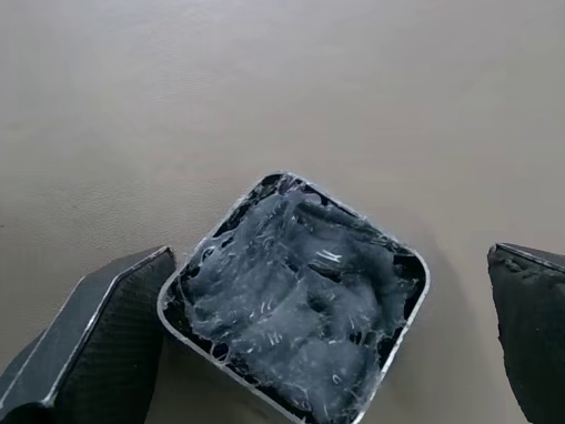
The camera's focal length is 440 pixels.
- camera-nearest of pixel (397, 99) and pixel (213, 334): pixel (213, 334)
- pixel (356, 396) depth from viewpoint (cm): 8
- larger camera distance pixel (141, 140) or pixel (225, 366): pixel (141, 140)
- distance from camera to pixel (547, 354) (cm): 7
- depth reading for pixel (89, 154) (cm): 12
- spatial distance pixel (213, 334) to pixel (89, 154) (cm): 7
